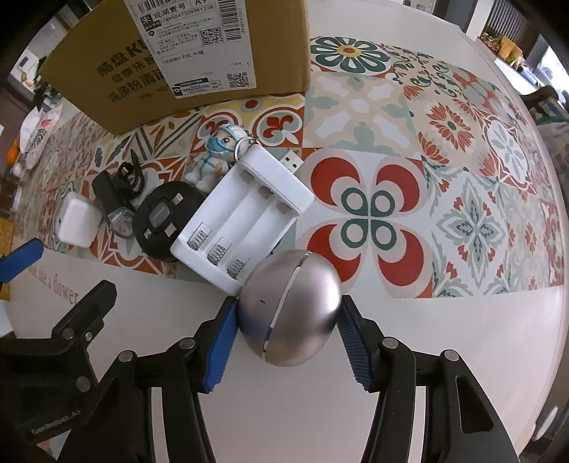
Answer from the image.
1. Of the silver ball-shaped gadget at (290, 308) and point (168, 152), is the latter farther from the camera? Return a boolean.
true
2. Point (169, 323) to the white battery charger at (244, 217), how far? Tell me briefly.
About 9.6 cm.
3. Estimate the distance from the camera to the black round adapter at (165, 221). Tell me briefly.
I'd say 11.8 cm.
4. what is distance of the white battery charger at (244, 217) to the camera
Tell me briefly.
Close to 12.1 cm.
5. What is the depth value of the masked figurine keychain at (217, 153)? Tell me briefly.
About 12.8 cm.
